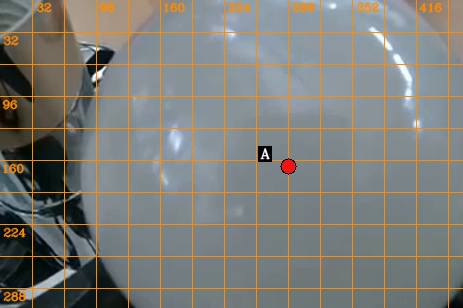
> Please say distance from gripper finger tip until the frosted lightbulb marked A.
5.9 cm
